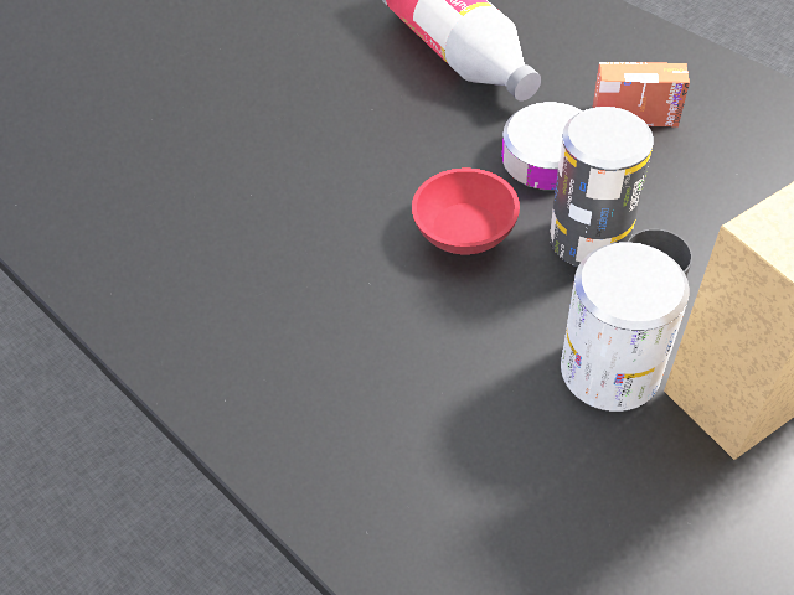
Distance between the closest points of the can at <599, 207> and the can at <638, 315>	6.0 cm
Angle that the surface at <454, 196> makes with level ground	53 deg
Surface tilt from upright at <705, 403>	0 deg
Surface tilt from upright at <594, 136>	90 deg
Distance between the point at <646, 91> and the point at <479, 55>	15.6 cm
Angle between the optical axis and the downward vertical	38 deg
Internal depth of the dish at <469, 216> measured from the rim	2.6 cm
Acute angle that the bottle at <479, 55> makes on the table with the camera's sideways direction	59 deg
